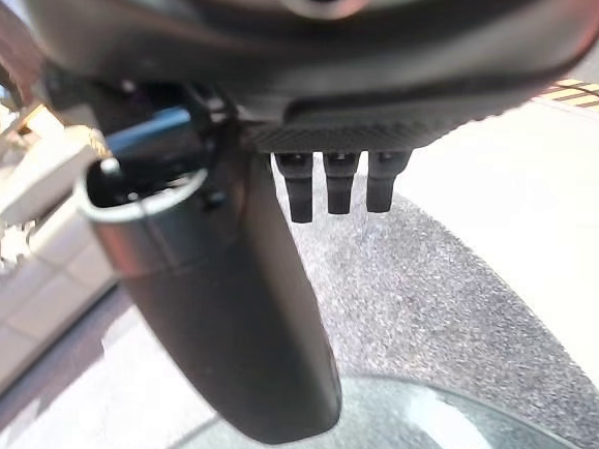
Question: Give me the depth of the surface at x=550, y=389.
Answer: 37.0 centimetres

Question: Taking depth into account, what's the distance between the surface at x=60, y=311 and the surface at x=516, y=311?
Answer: 125.3 centimetres

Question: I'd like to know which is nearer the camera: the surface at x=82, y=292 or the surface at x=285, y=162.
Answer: The surface at x=285, y=162

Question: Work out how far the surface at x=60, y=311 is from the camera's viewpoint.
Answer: 103.8 centimetres

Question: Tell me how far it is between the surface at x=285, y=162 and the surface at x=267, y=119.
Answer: 4.5 centimetres

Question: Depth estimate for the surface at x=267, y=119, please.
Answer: 6.1 centimetres

